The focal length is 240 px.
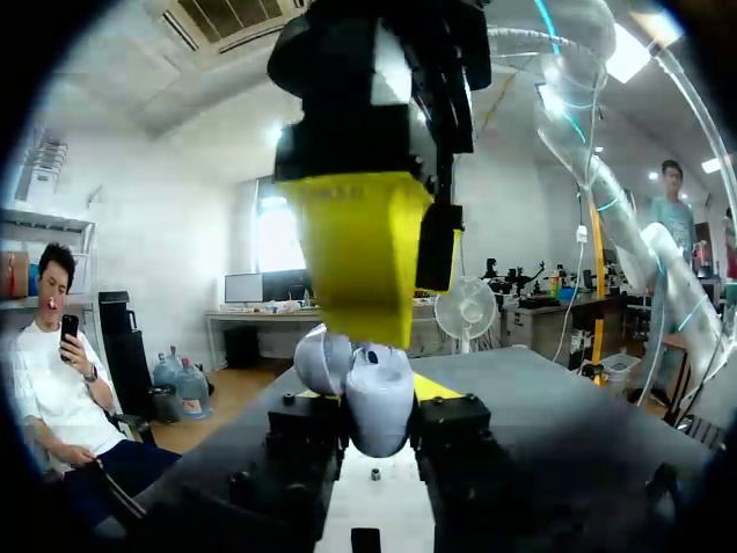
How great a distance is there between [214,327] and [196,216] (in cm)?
133.6

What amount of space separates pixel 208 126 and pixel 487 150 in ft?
10.510

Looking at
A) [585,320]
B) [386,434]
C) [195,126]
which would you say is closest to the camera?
[386,434]

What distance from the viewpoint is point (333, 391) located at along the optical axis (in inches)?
3.48

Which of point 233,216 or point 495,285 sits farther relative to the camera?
point 233,216

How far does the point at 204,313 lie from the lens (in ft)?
7.677

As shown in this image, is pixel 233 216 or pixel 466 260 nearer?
pixel 466 260

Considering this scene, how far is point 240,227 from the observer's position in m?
3.052

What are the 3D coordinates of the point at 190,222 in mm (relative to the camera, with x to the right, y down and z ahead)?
(-2015, -625, 2174)

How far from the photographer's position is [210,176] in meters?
2.438

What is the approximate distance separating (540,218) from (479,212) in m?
0.904

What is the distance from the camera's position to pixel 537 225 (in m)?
2.547

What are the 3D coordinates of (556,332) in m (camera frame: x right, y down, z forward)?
(1.212, 0.354, 1.201)

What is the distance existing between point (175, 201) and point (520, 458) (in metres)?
3.012

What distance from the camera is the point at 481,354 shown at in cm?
61.4

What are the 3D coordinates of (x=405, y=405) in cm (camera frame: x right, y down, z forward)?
(1.4, 4.9, 8.4)

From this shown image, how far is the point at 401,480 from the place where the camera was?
0.191 m

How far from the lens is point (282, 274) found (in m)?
2.679

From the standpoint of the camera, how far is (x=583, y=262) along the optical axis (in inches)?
91.09

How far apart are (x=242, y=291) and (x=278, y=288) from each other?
0.501 m

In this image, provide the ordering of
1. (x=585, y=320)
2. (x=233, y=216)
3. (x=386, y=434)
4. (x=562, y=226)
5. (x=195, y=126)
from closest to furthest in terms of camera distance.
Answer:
(x=386, y=434)
(x=585, y=320)
(x=195, y=126)
(x=562, y=226)
(x=233, y=216)

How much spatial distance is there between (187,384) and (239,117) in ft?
7.526

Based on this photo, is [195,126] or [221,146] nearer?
[195,126]
